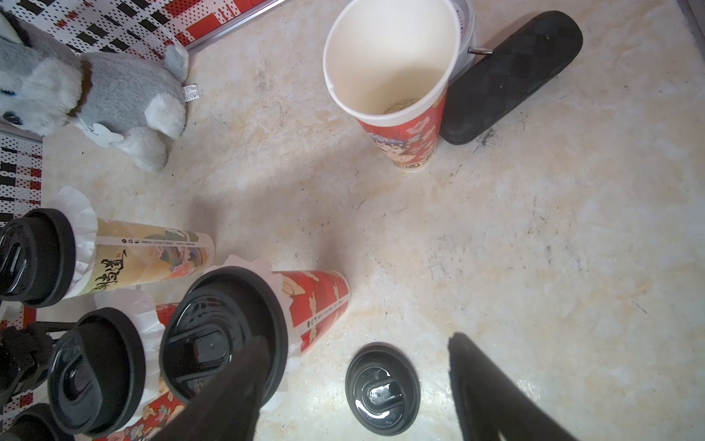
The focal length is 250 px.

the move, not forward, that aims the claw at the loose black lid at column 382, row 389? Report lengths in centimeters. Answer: 2.9 cm to the right / 20.4 cm down.
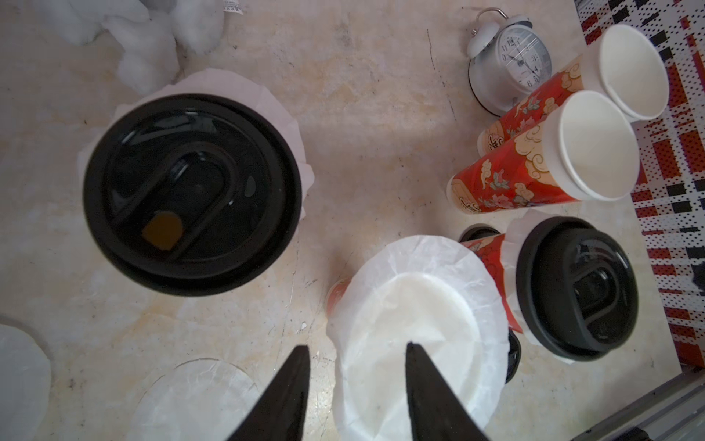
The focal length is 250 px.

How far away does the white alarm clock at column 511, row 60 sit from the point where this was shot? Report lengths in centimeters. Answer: 36.0 cm.
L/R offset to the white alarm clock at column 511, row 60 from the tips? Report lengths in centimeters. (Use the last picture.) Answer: 22.6 cm to the right.
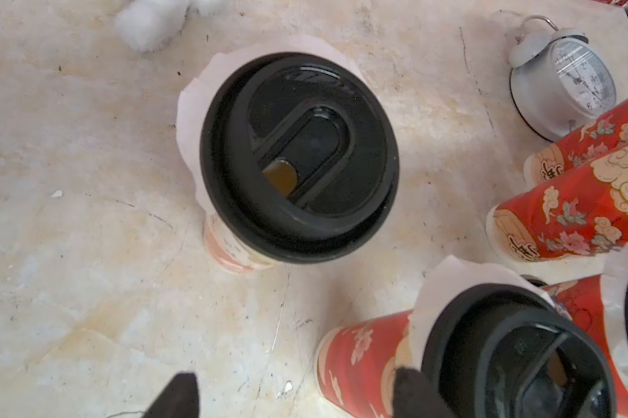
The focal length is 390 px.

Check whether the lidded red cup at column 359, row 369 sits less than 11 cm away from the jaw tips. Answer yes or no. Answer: No.
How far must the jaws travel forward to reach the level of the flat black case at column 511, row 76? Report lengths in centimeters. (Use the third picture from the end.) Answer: 23.7 cm.
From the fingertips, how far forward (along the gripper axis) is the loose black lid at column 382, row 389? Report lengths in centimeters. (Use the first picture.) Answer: 10.8 cm.
